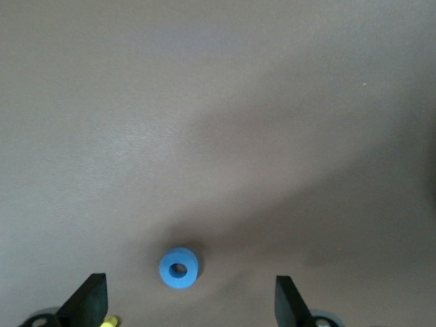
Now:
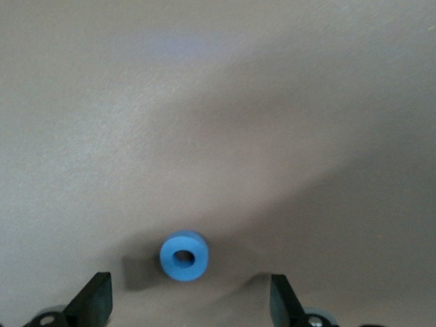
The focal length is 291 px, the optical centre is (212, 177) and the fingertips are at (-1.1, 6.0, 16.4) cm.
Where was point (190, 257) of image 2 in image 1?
[183, 268]
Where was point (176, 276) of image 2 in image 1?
[172, 284]
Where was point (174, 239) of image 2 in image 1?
[170, 255]
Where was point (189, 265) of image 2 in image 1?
[183, 275]
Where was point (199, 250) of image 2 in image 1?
[190, 263]
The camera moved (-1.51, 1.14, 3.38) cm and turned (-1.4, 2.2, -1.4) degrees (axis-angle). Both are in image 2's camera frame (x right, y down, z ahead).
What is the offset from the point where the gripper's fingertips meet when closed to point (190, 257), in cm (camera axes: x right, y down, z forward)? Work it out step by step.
In image 1: (183, 268)
Lens distortion: small
Corrected for the turn = (183, 268) rotated by (1.4, -2.2, 1.4) degrees = (170, 260)
Parallax in x = 170 - 190 = -20 px
Pixels from centre = 170 - 212 = -42 px
Depth = (focal length * move right - pixels from centre * move ahead) / parallax = (291 * (-1.51) - (-42) * 3.38) / (-20) = (-439.41 - (-141.96)) / (-20) = -297.45 / (-20) = 14.9 cm
Right of the camera = (x - centre x) * depth / focal length = (190 - 212) * 14.9 / 291 = -1.1 cm
Down from the camera = (y - centre y) * depth / focal length = (257 - 177) * 14.9 / 291 = 4.1 cm
From the fingertips = (right, down, depth) - fingertips = (-1.1, 4.1, 14.9) - (-1.1, 6.0, 16.4) = (0.0, -1.9, -1.5) cm
Between the fingers? no
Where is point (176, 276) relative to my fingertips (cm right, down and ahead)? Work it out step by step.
In image 1: (172, 284)
Lens distortion: small
Corrected for the turn = (172, 284) rotated by (1.4, -2.2, 1.4) degrees = (158, 275)
Parallax in x = 158 - 176 = -18 px
Pixels from centre = 158 - 212 = -54 px
Depth = (focal length * move right - pixels from centre * move ahead) / parallax = (291 * (-1.51) - (-54) * 3.38) / (-18) = (-439.41 - (-182.52)) / (-18) = -256.89 / (-18) = 14.3 cm
Right of the camera = (x - centre x) * depth / focal length = (176 - 212) * 14.3 / 291 = -1.8 cm
Down from the camera = (y - centre y) * depth / focal length = (276 - 177) * 14.3 / 291 = 4.9 cm
From the fingertips = (right, down, depth) - fingertips = (-1.8, 4.9, 14.3) - (-1.1, 6.0, 16.4) = (-0.7, -1.1, -2.1) cm
Between the fingers? maybe
